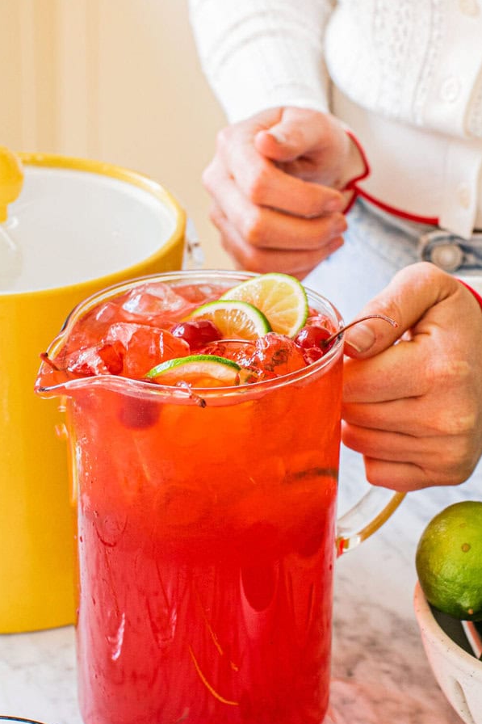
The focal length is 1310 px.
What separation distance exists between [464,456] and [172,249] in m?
0.22

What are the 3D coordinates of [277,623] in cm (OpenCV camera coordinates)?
(2, 13, 67)

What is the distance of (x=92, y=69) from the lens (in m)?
2.48

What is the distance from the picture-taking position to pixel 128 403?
2.00ft

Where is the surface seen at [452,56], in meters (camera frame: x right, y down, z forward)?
(0.17, -0.25, 1.07)

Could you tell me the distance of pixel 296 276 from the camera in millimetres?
1016

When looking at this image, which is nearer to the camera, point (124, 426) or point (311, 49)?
point (124, 426)

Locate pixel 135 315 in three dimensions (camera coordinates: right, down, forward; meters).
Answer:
(-0.06, -0.02, 0.69)

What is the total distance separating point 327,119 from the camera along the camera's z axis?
101 cm

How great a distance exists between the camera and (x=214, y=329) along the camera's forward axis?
670 millimetres

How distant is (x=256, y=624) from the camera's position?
2.16ft

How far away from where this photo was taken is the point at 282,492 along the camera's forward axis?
2.08 ft

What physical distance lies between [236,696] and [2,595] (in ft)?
0.61

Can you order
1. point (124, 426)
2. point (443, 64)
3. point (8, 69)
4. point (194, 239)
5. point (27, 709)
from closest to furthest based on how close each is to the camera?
point (124, 426), point (27, 709), point (194, 239), point (443, 64), point (8, 69)

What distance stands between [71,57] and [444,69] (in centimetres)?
154

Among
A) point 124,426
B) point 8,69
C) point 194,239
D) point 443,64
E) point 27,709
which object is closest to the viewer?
point 124,426

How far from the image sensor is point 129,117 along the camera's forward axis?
8.15 ft

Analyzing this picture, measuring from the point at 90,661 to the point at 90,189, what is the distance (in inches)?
13.1

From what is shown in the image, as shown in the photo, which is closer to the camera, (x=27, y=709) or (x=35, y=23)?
(x=27, y=709)

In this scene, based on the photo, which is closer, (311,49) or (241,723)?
(241,723)

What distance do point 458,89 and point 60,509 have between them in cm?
51

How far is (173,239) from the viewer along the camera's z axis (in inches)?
32.0

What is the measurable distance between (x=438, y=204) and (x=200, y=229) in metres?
1.40
